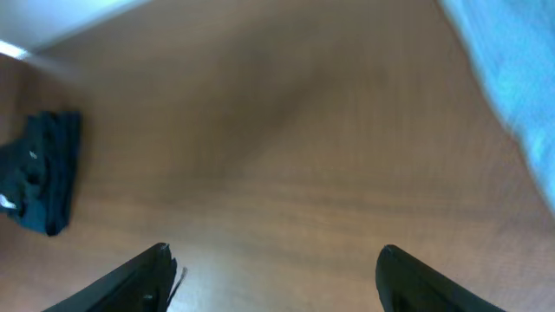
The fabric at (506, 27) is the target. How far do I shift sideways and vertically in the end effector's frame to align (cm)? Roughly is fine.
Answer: It's 21 centimeters right and 7 centimeters up in the gripper's frame.
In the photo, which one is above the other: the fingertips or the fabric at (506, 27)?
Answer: In the photo, the fabric at (506, 27) is above the fingertips.
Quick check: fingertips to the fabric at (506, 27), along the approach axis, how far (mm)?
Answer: Estimated 207 millimeters.
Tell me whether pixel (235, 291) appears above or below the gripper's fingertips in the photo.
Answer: Pixel (235, 291) appears below the gripper's fingertips in the photo.
